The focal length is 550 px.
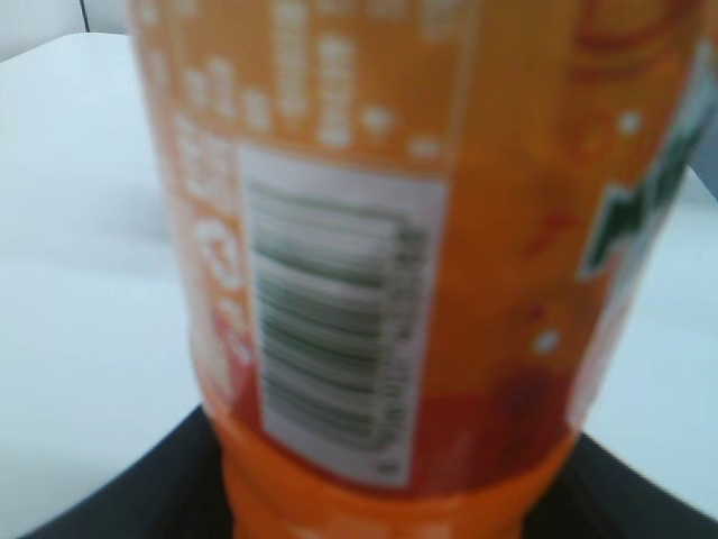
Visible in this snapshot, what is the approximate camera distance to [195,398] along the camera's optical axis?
220mm

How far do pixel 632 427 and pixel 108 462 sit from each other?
0.629 feet

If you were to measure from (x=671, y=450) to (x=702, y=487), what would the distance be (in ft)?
0.050

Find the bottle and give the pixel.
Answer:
(449,225)

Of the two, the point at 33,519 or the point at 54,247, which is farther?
the point at 54,247

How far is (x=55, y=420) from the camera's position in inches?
8.13

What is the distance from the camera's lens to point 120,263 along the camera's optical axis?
0.914ft

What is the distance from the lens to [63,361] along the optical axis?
228mm

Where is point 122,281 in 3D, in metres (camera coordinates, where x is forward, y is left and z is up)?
(0.269, 0.116, -0.013)

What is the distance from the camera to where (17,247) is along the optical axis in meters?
0.278

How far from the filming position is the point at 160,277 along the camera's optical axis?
0.274 metres

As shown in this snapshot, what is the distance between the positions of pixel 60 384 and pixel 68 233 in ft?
0.336

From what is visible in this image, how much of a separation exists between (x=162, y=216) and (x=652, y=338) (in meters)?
0.259

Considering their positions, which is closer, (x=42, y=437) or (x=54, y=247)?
(x=42, y=437)

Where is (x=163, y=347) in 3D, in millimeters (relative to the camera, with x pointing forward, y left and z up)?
(239, 86, -40)

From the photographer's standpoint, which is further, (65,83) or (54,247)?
(65,83)

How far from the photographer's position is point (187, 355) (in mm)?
237

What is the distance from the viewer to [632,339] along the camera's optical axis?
0.247 m
